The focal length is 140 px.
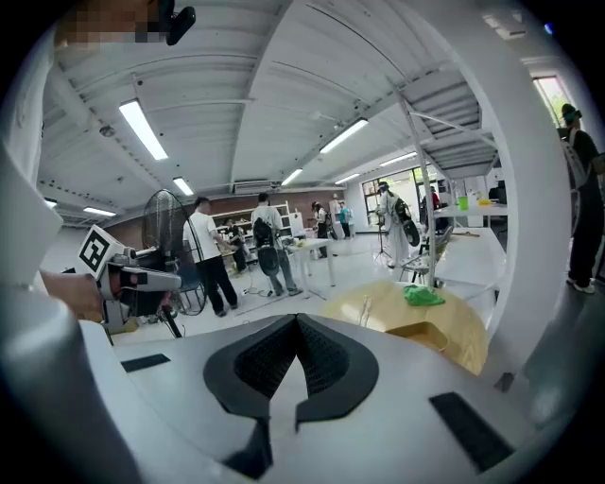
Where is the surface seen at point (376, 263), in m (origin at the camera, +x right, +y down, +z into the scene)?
(1.615, 0.479, 2.842)

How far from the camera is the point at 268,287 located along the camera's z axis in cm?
263.4

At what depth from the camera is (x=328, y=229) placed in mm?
4014

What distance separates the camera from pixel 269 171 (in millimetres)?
4225

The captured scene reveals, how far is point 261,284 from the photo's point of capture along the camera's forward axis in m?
2.859

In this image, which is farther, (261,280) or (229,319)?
(261,280)

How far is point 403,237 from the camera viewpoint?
7.613 ft

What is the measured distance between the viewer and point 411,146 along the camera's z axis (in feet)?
9.575

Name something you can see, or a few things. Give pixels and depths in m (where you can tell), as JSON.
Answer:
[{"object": "round wooden table", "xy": [378, 307], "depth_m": 0.508}, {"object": "tan open container", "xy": [428, 336]}]

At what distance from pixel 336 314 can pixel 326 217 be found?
3594mm

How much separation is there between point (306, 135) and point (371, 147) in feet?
6.974

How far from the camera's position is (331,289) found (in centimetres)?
220.2

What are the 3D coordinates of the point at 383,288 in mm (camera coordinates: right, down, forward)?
(398, 233, 621)

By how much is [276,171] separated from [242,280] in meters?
3.472

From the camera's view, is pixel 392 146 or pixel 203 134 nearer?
pixel 203 134

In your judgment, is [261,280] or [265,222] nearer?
[265,222]

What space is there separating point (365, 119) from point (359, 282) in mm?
2723

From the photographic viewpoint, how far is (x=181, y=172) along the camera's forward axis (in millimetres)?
2555
